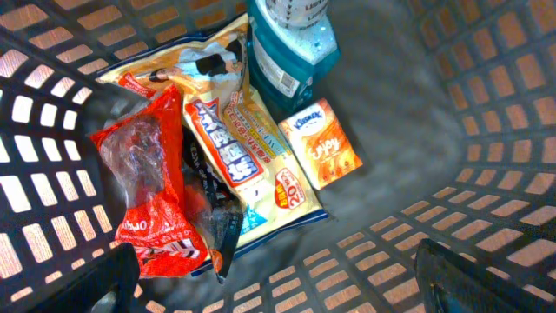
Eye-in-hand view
Query: Please identify whether the red snack packet at [140, 147] or the teal bottle is farther from the gripper's fingertips.
Result: red snack packet
Query: quick one: does the yellow wet-wipe pack move right or left to get to the red snack packet at [140, 147]?
Result: left
Query: Need to move the gripper away from the orange packet at [311, 129] — which way sideways should it go?
Result: left
Query: With respect to the image's vertical axis, is the orange packet at [311, 129] displaced down or up from the teal bottle?
Result: down
Query: How does the teal bottle compare with the yellow wet-wipe pack in distance from the camera? Answer farther or closer.
Result: closer
Query: With a forward move of 0.08 m, do the fingertips end up short of where they'd be level with the orange packet at [311, 129]?
Result: Yes
Query: Considering only the image's vertical axis, to reach the yellow wet-wipe pack, which way does the teal bottle need to move?
Result: down
